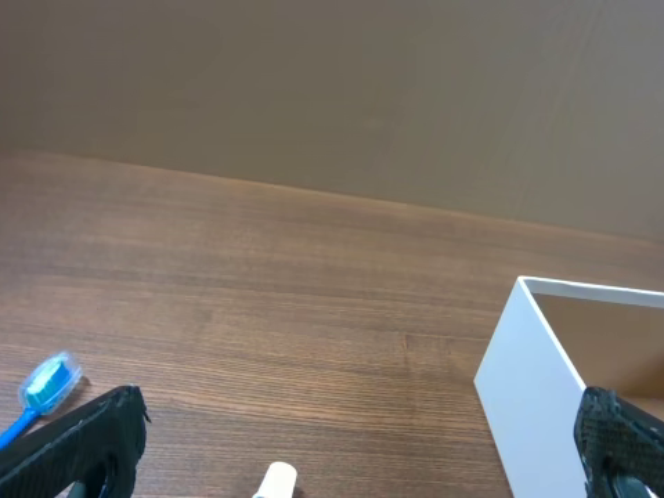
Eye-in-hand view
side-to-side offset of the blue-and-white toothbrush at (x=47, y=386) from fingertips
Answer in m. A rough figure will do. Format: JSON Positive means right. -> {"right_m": -0.19}
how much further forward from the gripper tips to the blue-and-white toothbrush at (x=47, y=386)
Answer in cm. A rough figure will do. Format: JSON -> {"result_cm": 13}
